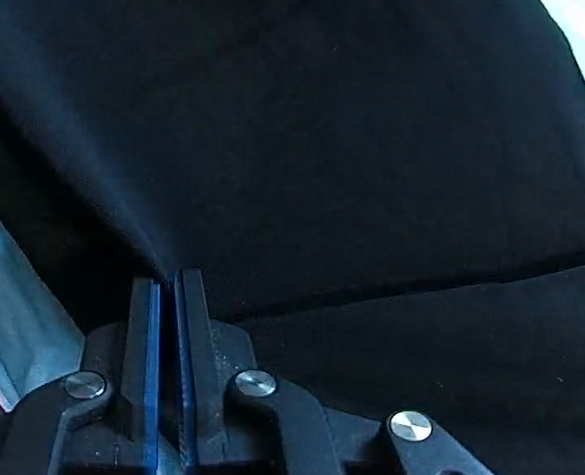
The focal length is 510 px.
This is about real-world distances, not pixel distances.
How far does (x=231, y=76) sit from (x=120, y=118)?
1.29 inches

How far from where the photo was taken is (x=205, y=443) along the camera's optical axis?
2.79 inches

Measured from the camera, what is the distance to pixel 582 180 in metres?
0.172

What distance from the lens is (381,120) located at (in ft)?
0.470

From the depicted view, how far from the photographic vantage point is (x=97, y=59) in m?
0.119

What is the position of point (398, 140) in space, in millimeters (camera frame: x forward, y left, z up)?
(144, -32, 27)

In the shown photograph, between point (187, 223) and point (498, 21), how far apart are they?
0.409 feet

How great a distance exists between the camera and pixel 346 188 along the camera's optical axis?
141 mm

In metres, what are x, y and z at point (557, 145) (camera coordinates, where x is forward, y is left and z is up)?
(0.168, -0.101, 0.028)

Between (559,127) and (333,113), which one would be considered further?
(559,127)

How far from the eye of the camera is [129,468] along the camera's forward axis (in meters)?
0.065

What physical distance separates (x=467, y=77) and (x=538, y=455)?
0.135 m

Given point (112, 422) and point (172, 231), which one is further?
point (172, 231)

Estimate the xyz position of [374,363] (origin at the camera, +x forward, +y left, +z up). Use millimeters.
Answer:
(140, -24, -36)

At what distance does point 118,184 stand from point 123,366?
5.0 centimetres

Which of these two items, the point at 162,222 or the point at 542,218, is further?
the point at 542,218

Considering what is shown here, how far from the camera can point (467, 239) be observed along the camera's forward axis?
0.151 meters

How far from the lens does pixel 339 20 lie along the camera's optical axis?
141mm

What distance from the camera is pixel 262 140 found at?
134 mm

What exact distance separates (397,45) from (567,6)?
136mm

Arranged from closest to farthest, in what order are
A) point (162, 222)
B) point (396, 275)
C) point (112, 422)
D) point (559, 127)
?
point (112, 422)
point (162, 222)
point (396, 275)
point (559, 127)

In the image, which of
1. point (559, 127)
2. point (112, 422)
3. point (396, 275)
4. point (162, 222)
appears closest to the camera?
point (112, 422)

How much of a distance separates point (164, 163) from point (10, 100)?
42 mm
